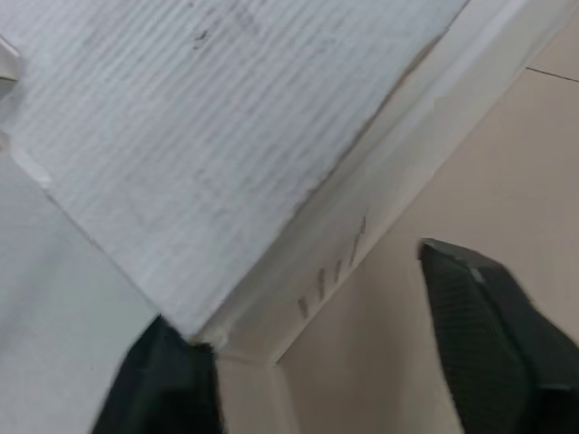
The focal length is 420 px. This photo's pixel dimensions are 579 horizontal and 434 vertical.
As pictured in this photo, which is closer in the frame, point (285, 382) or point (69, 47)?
point (69, 47)

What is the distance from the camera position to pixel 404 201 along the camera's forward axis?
150 millimetres

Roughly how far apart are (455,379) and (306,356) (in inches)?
2.49

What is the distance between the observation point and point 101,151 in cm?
7.5

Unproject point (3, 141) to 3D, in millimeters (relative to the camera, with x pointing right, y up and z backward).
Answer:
(-54, 14, -80)

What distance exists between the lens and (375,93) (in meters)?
0.069

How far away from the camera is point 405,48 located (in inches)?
2.76

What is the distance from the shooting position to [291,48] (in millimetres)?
75

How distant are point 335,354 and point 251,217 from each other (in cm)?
8.6

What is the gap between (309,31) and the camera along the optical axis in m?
0.075

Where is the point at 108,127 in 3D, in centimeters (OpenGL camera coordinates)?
(-3.3, 1.6, -7.7)

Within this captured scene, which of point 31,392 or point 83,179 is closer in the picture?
point 83,179

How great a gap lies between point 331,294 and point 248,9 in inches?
3.75

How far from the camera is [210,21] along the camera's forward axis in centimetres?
7.9

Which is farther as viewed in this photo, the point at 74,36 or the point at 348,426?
the point at 348,426

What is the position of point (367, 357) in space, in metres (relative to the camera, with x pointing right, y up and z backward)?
(0.025, -0.046, -0.135)

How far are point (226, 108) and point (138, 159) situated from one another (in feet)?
0.059

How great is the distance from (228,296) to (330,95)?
0.037m

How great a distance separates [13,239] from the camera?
0.169m

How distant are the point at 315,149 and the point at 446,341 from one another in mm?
51

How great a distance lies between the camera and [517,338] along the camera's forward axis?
0.063 meters
